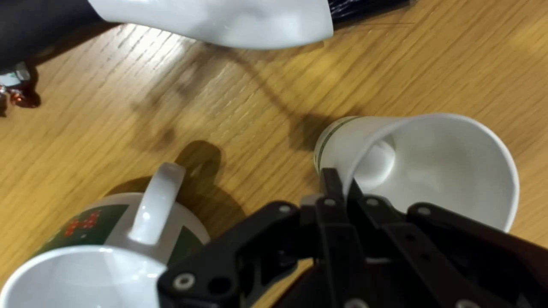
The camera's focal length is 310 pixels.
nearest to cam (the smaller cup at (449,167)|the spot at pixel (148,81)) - the smaller cup at (449,167)
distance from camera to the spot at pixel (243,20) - 18.4 centimeters
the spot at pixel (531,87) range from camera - 24.3 centimeters
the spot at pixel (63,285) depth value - 22.5 centimeters
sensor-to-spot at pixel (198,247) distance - 21.8 centimeters
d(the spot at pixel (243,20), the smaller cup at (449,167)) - 15.3 centimeters
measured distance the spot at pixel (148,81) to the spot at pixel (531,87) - 28.9 centimeters
